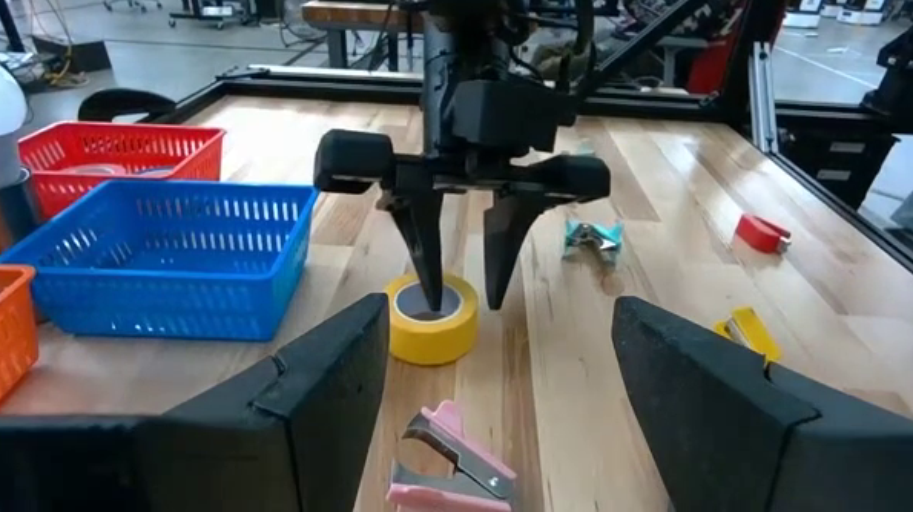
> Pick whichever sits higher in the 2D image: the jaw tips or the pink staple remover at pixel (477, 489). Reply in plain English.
In the 2D image, the jaw tips appear higher than the pink staple remover at pixel (477, 489).
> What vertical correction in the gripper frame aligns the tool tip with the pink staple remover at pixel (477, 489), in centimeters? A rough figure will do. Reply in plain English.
The up/down offset of the pink staple remover at pixel (477, 489) from the tool axis, in the gripper's own frame, is 12 cm down.
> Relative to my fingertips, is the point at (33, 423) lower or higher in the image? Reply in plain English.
In the image, the point at (33, 423) appears lower than the fingertips.
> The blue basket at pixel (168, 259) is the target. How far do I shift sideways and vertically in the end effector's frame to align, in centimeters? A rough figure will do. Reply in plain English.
The in-plane displacement from the gripper axis to the blue basket at pixel (168, 259) amounts to 23 cm left and 8 cm down.
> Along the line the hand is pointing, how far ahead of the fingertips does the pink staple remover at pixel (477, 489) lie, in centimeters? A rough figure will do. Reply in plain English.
In the gripper's forward direction, the gap from the tips to the pink staple remover at pixel (477, 489) measures 7 cm.
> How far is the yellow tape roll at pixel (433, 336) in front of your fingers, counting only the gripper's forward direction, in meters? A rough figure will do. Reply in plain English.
The approach-axis offset between the TCP and the yellow tape roll at pixel (433, 336) is 0.15 m.
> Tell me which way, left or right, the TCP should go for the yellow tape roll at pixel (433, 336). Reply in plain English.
To grasp the yellow tape roll at pixel (433, 336), the jaws have to slide left.
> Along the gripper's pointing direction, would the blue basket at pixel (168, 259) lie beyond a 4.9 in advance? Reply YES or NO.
YES
